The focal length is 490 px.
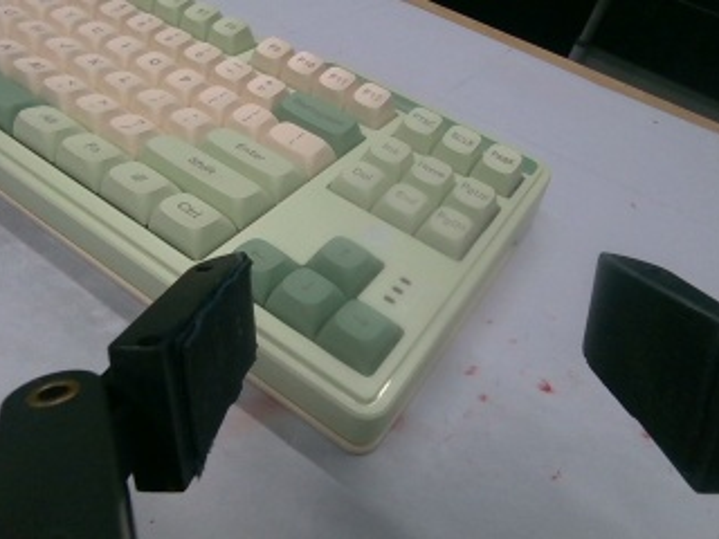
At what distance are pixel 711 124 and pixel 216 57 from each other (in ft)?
1.409

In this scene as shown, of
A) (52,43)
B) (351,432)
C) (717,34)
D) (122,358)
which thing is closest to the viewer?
(122,358)

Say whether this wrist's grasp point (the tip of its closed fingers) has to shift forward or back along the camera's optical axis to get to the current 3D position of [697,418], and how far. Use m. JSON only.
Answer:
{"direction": "back", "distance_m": 0.042}

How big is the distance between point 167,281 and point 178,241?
0.047 ft

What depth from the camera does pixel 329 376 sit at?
134 millimetres

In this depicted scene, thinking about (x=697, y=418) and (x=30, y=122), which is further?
(x=30, y=122)

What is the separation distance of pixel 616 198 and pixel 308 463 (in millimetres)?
230

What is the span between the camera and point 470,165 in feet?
0.663

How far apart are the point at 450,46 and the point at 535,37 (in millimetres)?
1411

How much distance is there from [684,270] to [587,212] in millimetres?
55

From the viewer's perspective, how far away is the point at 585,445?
0.158 m

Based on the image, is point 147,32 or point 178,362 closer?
point 178,362

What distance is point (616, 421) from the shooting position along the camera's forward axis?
0.167 metres

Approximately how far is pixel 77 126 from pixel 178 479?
15.9cm

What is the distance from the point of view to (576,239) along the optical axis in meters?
0.238

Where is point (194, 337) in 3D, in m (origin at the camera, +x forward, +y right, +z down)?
(0.070, -0.023, 0.010)

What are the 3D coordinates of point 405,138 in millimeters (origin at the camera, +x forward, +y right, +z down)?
(209, 20, -57)

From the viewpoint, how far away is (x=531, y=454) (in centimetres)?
15.3

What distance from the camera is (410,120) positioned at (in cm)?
20.9

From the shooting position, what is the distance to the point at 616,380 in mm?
86

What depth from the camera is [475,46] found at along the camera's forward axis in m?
0.400

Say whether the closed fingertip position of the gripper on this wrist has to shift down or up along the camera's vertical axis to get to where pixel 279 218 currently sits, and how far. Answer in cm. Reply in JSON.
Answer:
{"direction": "up", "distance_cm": 2.4}

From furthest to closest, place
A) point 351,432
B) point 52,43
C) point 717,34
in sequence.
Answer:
point 717,34
point 52,43
point 351,432

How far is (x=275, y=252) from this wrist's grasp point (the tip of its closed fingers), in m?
0.058

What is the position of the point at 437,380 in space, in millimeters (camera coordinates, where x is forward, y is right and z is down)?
(165, 27, 38)

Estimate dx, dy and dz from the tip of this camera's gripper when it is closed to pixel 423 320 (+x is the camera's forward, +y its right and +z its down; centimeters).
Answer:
(3.9, 0.6, 0.9)

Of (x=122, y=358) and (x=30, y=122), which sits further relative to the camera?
(x=30, y=122)
